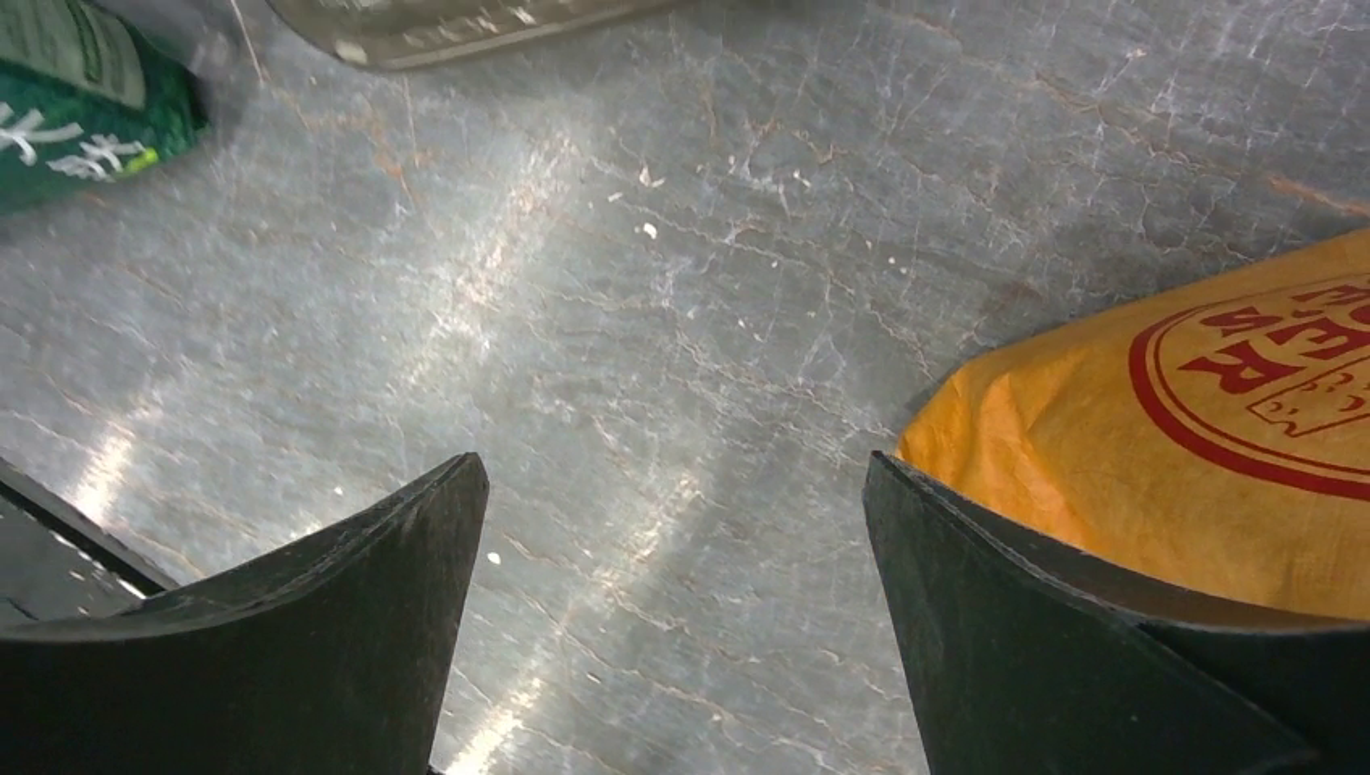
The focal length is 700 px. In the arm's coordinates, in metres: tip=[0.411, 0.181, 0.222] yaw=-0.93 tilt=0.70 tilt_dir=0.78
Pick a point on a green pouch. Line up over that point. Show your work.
Green pouch: at (102, 113)
Where the gripper would land: (723, 344)
Gap right in the picture ~ -0.269 m
Gap up in the picture ~ 0.109 m
Picture right, in the arm's axes = (cos(yaw), sin(yaw)) = (cos(-0.93), sin(-0.93)) = (0.598, -0.802)
Picture up, in the arm's axes = (-sin(yaw), cos(yaw)) = (0.802, 0.598)
Move = gap right * picture right + gap up * picture up = -0.269 * (0.598, -0.802) + 0.109 * (0.802, 0.598) = (-0.073, 0.281) m
New position = tip + move = (0.411, 0.181) + (-0.073, 0.281) = (0.338, 0.462) m
Length of the move = sqrt((-0.073)**2 + 0.281**2) = 0.290 m
Lined up to begin with (within 0.02 m)? 0.290 >= 0.02, so no
